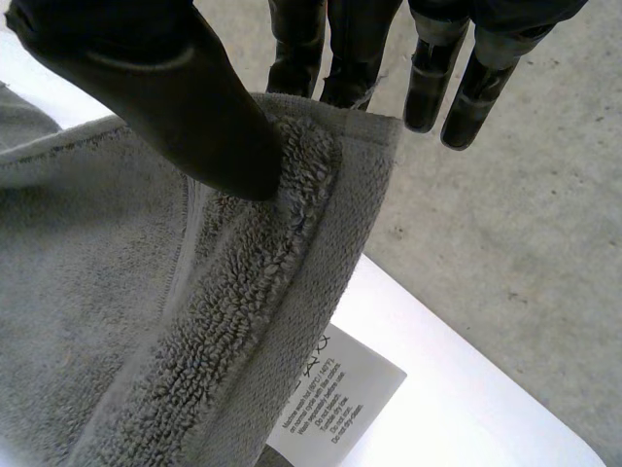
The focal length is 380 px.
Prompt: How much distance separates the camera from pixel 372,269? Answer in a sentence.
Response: I'd estimate 26.6 in.

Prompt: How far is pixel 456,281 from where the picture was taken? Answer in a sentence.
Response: It's 24.8 in away.

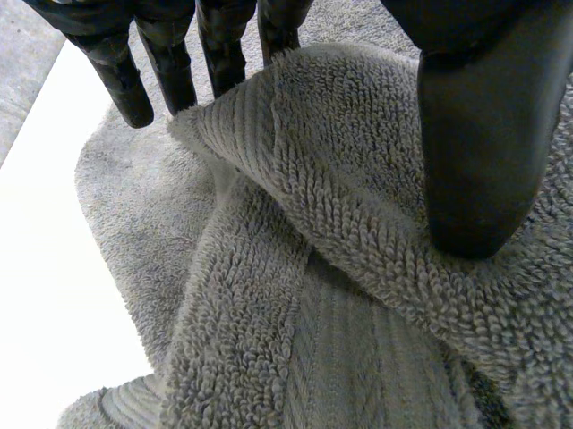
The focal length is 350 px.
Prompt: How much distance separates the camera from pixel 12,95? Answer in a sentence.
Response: I'd estimate 20.7 in.

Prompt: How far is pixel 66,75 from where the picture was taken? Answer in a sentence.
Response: It's 19.9 in away.

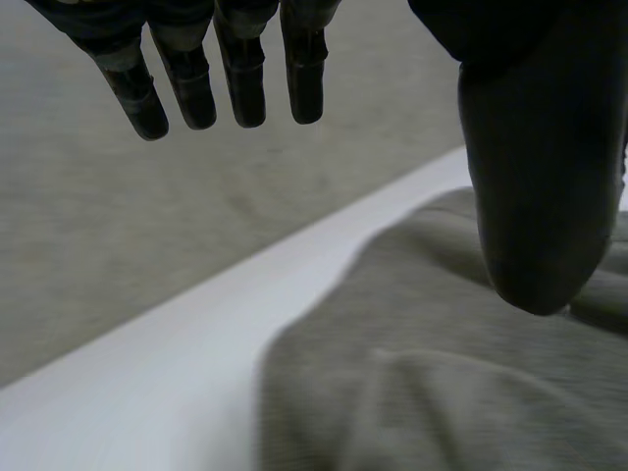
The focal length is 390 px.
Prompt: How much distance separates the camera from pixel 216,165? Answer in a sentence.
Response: I'd estimate 27.4 in.

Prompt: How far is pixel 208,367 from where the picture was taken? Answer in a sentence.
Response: It's 17.0 in away.

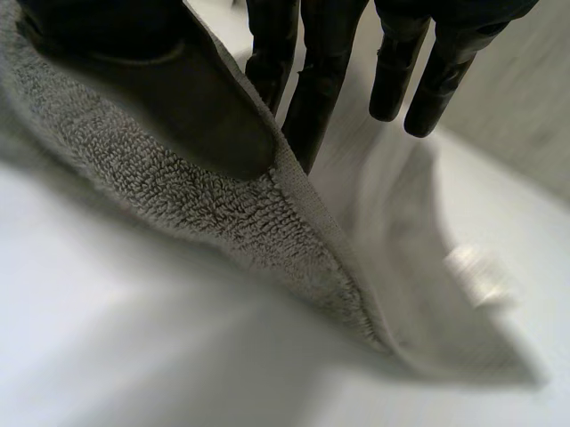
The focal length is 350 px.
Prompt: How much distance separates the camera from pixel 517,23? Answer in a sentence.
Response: I'd estimate 22.1 in.

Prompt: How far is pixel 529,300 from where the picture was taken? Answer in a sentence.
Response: It's 14.1 in away.

